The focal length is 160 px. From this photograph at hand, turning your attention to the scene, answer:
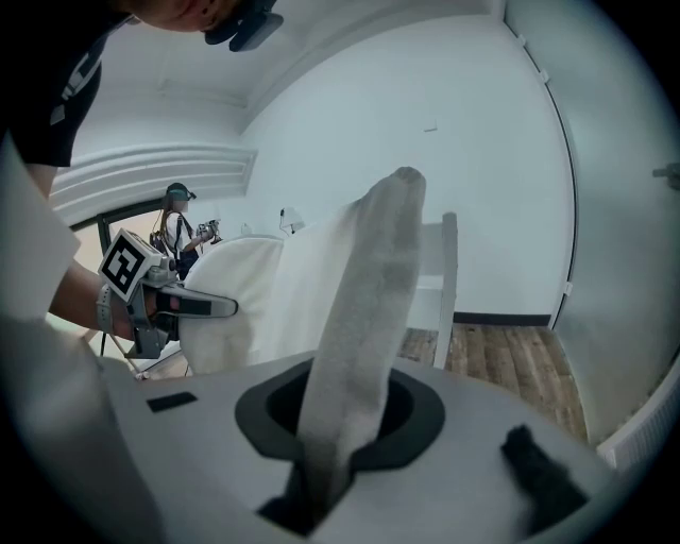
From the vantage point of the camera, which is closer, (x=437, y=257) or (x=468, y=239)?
(x=437, y=257)

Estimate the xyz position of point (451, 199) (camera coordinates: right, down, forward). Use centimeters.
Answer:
(73.3, -48.1, 90.1)

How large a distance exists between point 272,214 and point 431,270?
2.07 metres

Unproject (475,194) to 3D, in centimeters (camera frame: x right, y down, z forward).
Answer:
(86.6, -49.2, 80.2)

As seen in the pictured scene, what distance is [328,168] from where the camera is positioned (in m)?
1.30

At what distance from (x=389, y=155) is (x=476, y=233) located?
0.83 metres

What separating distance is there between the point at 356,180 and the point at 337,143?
39.3 cm

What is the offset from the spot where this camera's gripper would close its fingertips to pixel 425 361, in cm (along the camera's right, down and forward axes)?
(54.4, 53.1, 77.3)

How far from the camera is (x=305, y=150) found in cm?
136.3

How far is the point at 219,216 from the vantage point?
6.371 ft

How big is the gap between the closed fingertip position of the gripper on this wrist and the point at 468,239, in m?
1.23

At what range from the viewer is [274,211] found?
187.9 cm

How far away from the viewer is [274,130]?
1.48 metres

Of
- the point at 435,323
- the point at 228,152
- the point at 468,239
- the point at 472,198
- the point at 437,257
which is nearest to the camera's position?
the point at 437,257

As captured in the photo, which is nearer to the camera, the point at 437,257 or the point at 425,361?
the point at 437,257

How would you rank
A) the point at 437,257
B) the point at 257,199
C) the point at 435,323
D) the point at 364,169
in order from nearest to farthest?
the point at 437,257
the point at 435,323
the point at 364,169
the point at 257,199

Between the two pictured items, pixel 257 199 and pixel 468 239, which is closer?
pixel 468 239

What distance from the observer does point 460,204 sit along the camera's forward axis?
2.882 ft

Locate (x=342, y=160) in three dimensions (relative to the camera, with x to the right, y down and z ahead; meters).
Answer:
(0.008, -0.943, 1.218)

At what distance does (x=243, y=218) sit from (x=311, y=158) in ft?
5.08

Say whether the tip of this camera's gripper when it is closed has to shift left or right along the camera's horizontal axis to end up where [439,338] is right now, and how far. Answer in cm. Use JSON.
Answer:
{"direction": "right", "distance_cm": 22.7}

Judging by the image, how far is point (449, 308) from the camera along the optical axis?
28.3 cm

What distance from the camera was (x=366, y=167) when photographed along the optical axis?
1140 millimetres

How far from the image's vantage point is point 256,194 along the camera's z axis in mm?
1994

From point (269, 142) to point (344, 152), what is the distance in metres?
1.17

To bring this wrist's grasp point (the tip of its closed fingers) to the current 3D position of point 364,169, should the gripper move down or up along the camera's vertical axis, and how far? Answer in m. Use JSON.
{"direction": "up", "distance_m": 0.864}

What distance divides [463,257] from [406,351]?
0.78 metres
